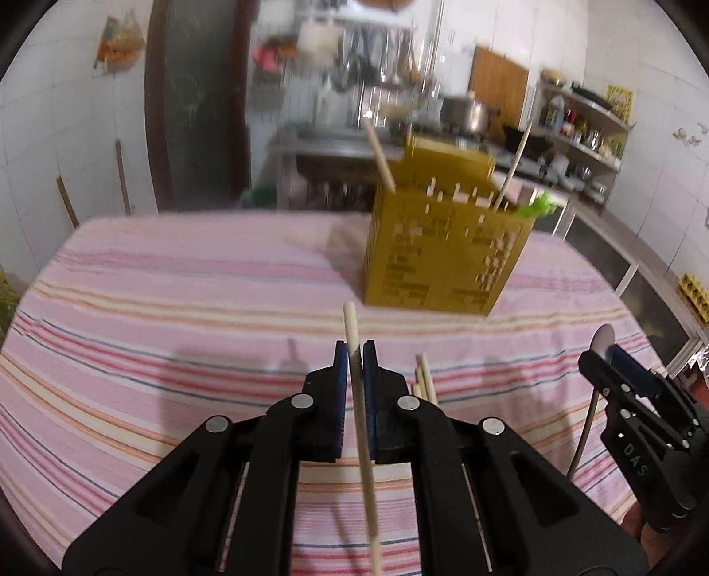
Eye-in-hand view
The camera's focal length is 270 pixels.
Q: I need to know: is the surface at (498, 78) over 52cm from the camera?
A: Yes
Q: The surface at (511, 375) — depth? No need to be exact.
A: 23cm
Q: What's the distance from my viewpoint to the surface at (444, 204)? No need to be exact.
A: 21cm
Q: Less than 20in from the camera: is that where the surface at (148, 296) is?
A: Yes
